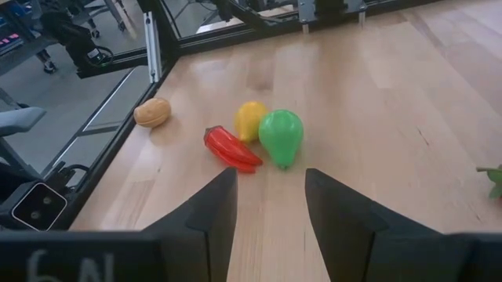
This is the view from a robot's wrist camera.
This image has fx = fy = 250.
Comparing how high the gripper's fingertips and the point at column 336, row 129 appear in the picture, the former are lower.
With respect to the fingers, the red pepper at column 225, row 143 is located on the left.
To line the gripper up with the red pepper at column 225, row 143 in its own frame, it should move 2in left and 2in down.
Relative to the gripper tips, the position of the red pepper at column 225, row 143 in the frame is higher.
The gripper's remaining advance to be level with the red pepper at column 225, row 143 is 7in.
